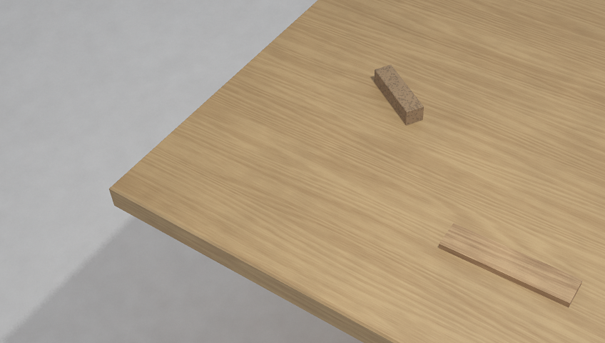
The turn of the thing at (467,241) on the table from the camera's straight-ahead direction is 53 deg.
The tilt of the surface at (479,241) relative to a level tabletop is 0 deg.
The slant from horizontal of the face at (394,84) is 0 deg.
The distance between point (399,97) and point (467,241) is 0.196 metres.
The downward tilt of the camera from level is 46 deg.
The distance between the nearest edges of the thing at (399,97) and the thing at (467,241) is 0.146 metres.
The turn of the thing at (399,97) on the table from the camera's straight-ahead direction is 19 deg.
